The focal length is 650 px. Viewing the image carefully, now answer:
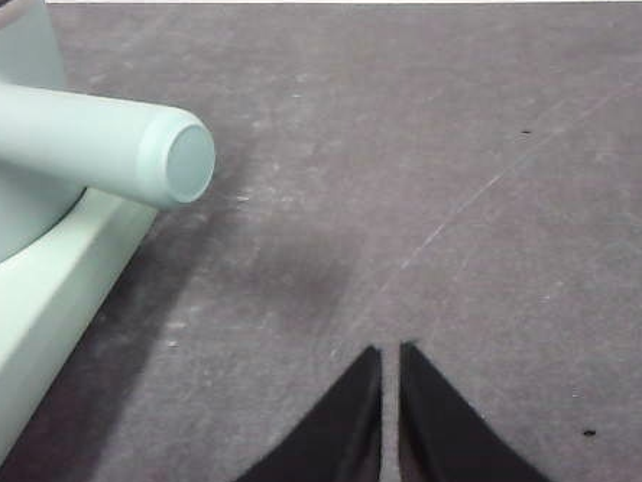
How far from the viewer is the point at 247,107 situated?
19.02 inches

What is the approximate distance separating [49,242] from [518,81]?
14.44 inches

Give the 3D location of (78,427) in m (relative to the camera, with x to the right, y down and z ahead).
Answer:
(-0.091, 0.070, 0.263)

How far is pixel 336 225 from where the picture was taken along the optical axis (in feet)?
1.17

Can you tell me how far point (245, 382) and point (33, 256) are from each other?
94mm

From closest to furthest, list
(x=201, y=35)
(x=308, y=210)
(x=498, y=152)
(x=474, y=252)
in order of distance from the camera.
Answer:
(x=474, y=252) → (x=308, y=210) → (x=498, y=152) → (x=201, y=35)

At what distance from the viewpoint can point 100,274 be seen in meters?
0.28

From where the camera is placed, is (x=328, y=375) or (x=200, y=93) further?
(x=200, y=93)

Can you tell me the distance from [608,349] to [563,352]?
0.02 meters

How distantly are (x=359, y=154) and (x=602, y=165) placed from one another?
0.15 metres

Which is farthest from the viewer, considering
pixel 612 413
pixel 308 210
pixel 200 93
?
pixel 200 93

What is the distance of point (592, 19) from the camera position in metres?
0.60

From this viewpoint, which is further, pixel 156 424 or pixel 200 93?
pixel 200 93

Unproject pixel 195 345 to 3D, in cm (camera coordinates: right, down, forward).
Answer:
(-5.4, 4.5, 29.3)

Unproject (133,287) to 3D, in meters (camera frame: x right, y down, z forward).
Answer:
(-0.090, 0.022, 0.328)

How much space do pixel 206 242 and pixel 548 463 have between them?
0.668 ft

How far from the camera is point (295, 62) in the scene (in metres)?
0.55

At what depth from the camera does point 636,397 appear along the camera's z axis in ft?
0.82

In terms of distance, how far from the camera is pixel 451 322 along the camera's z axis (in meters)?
0.29

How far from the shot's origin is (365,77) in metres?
0.52

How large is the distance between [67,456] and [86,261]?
0.234 feet

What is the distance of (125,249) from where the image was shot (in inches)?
11.78

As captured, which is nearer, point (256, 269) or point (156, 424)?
point (156, 424)
